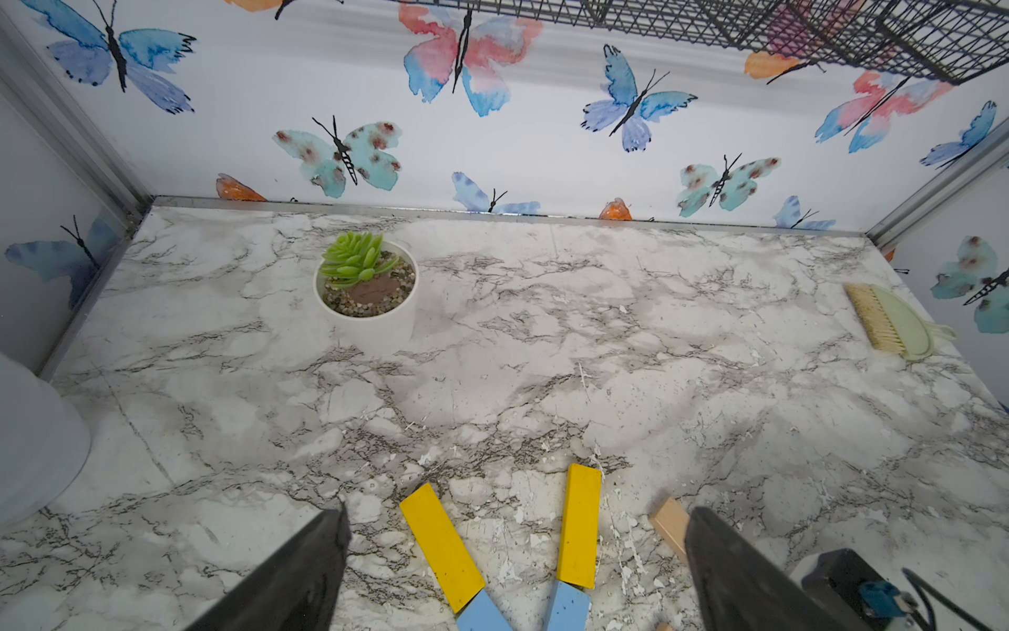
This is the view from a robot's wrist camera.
The Euclidean distance from the succulent pot seen at [380, 334] to the yellow bar seen at [460, 579] measures 0.208 meters.
Relative to the camera, the succulent pot seen at [380, 334] sits at a depth of 0.336 meters.
From the image, the width of the yellow bar seen at [460, 579] is estimated at 0.030 meters.
